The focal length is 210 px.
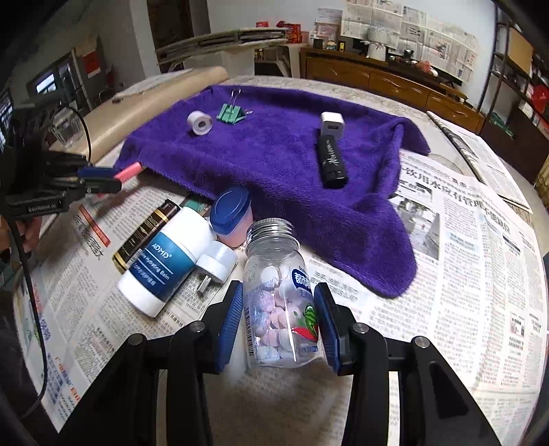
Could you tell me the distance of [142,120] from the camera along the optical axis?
329 millimetres

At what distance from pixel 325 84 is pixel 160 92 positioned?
0.392m

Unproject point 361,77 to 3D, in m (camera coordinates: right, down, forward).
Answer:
(0.745, -1.408, 1.399)

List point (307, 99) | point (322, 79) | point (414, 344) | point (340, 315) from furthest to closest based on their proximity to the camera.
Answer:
point (322, 79)
point (307, 99)
point (340, 315)
point (414, 344)

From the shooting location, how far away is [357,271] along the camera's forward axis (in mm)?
139

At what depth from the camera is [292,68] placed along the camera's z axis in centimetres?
154.8

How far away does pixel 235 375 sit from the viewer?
10.6 cm

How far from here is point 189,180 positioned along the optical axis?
18.2 cm

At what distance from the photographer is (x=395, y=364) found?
0.061 meters

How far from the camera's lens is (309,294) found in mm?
98

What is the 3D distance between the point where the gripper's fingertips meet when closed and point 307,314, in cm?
4.2

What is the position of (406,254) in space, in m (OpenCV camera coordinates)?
(0.089, 0.014, 0.128)

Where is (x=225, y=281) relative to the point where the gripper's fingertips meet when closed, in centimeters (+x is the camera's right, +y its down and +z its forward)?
(-3.6, -0.5, 0.6)

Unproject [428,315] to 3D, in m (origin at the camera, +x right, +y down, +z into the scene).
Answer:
(0.109, 0.059, 0.118)

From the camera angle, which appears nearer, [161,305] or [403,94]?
[161,305]

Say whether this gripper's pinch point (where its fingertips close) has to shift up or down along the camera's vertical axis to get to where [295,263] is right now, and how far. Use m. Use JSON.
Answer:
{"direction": "up", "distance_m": 0.022}

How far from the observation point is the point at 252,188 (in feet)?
0.490

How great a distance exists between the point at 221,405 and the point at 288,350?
70 mm

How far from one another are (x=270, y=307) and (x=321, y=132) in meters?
0.215

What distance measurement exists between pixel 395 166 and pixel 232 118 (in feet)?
0.740

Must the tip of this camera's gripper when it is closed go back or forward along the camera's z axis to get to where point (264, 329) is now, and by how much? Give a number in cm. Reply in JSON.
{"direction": "back", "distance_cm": 4.3}

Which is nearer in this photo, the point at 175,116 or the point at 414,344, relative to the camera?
the point at 414,344

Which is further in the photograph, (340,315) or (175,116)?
(175,116)

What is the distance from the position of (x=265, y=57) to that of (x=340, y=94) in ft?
6.283

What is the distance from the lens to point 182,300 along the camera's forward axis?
0.440 ft

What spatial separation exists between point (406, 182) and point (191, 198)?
22.6 cm

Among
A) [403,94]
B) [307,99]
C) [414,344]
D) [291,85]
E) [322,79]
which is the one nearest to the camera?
[414,344]
